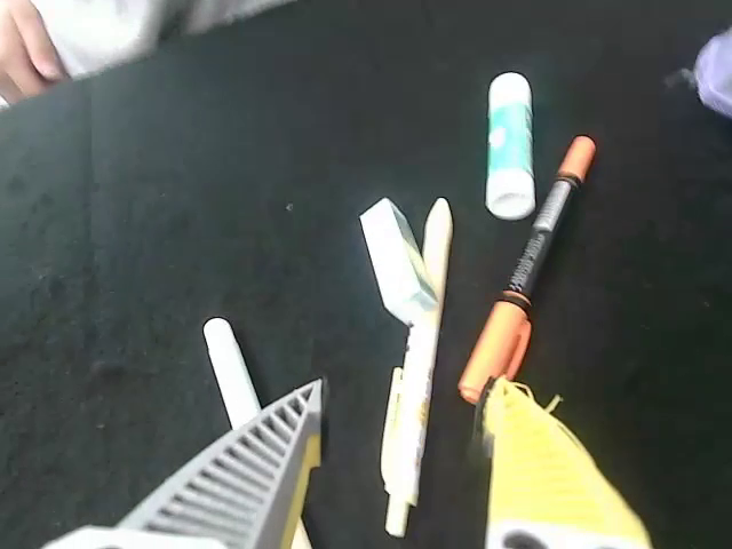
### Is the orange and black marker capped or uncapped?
Capped

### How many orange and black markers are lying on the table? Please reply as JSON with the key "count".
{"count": 1}

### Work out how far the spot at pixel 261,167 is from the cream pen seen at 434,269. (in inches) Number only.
4.8

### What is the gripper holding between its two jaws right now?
Nothing

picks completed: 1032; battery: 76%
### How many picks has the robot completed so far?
The robot has completed 1032 picks.

